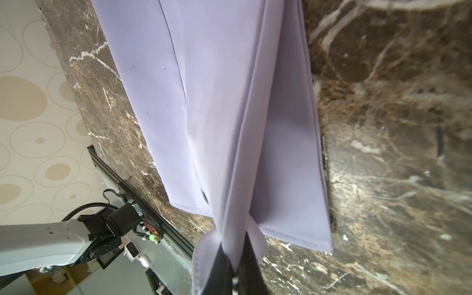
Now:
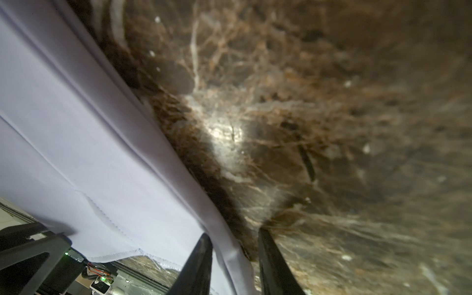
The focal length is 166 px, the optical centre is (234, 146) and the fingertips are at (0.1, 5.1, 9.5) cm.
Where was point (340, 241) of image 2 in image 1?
[445, 218]
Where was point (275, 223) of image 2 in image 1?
[382, 193]
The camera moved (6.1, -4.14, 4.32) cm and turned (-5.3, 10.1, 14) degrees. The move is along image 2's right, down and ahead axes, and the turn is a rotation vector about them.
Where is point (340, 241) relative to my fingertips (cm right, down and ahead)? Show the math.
Same point in image 1: (445, 218)
Lens distortion: small
With the camera's turn undone = (445, 218) rotated by (5.3, -10.1, -14) degrees = (386, 151)
Disparity in y = 151 - 241 = -90 px
Pixels from centre = 151 - 146 = 5 px
Depth = (focal length * move down - pixels from centre * move ahead) / disparity = (166 * (-4.14) - 5 * 4.32) / (-90) = (-687.24 - 21.6) / (-90) = -708.84 / (-90) = 7.9 cm
Right of the camera ~ 5.1 cm
Down from the camera ~ 4.2 cm
Offset = (right, down, depth) - fingertips = (5.1, 4.2, 7.9) - (0.1, 5.1, 9.5) = (5.0, -0.9, -1.6) cm
Would the fingertips close on that exact spot? maybe
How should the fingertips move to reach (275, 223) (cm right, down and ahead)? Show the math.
Same point in image 1: (382, 193)
Lens distortion: small
With the camera's turn undone = (382, 193) rotated by (5.3, -10.1, -14) degrees = (339, 143)
Disparity in y = 143 - 223 = -80 px
Pixels from centre = 143 - 146 = -3 px
Depth = (focal length * move down - pixels from centre * move ahead) / disparity = (166 * (-4.14) - (-3) * 4.32) / (-80) = (-687.24 - (-12.96)) / (-80) = -674.28 / (-80) = 8.4 cm
Right of the camera ~ 2.1 cm
Down from the camera ~ 3.6 cm
Offset = (right, down, depth) - fingertips = (2.1, 3.6, 8.4) - (0.1, 5.1, 9.5) = (2.0, -1.5, -1.1) cm
Would the fingertips close on that exact spot? maybe
